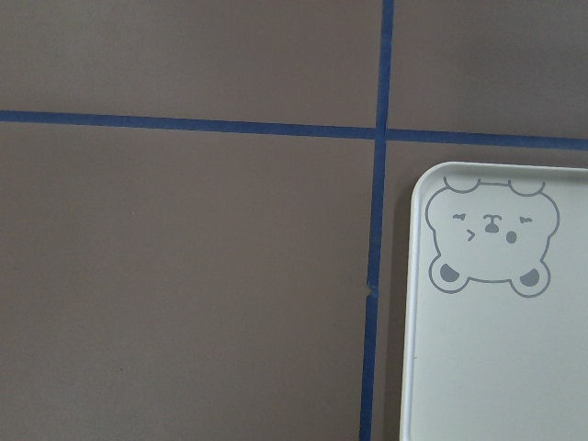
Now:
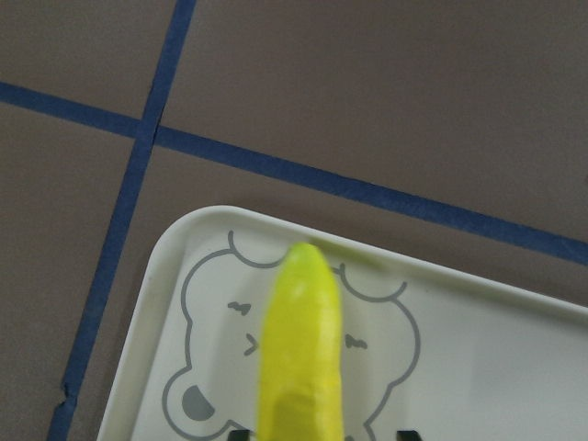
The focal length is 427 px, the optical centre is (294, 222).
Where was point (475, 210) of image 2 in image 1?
[570, 136]
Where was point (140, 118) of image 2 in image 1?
[374, 127]
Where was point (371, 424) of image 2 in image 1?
[543, 260]
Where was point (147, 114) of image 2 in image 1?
[378, 124]
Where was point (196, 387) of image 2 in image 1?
[446, 264]
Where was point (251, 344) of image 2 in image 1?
[470, 234]
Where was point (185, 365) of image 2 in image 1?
[437, 254]
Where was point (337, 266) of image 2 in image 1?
[506, 182]
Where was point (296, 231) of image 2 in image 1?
[482, 168]
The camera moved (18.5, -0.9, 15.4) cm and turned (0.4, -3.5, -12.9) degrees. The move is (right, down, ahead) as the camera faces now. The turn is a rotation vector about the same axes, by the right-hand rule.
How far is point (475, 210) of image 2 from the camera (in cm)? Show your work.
Same point in image 1: (570, 136)
Lens distortion: small
Corrected for the turn = (570, 136) rotated by (-0.4, 3.5, 12.9) degrees = (621, 205)
Disparity in x = 621 − 475 = 146 px
Pixels from centre = 621 − 294 = 327 px
Depth = (focal length × move right − pixels from centre × move ahead) / disparity = (427 × 18.5 − 327 × 15.4) / 146 = (7899.5 − 5035.8) / 146 = 2863.7 / 146 = 19.6 cm
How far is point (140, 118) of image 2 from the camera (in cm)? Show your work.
Same point in image 1: (374, 127)
Lens distortion: small
Corrected for the turn = (374, 127) rotated by (-0.4, 3.5, 12.9) degrees = (420, 152)
Disparity in x = 420 − 140 = 280 px
Pixels from centre = 420 − 294 = 126 px
Depth = (focal length × move right − pixels from centre × move ahead) / disparity = (427 × 18.5 − 126 × 15.4) / 280 = (7899.5 − 1940.4) / 280 = 5959.1 / 280 = 21.3 cm
